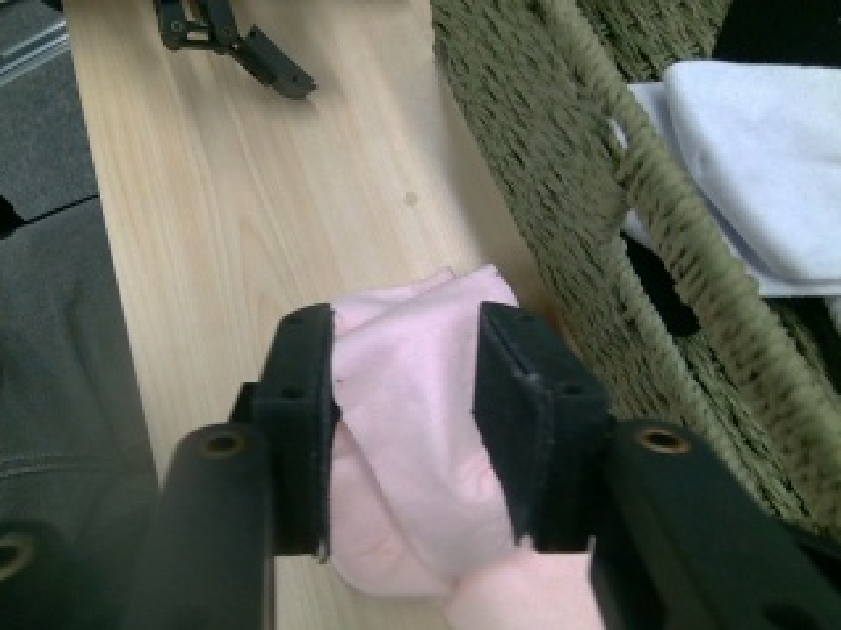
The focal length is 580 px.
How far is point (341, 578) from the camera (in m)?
0.227
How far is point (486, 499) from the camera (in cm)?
20.2
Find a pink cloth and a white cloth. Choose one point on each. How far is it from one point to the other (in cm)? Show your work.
Pink cloth: at (409, 436), depth ~ 20.9 cm
White cloth: at (800, 170), depth ~ 19.2 cm
Gap across the image ~ 16.0 cm
Depth gap = 20.9 - 19.2 = 1.7 cm
Distance = sqrt(gap across the image**2 + depth gap**2) = sqrt(16.0**2 + 1.7**2) = 16.1 cm
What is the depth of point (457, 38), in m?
0.233
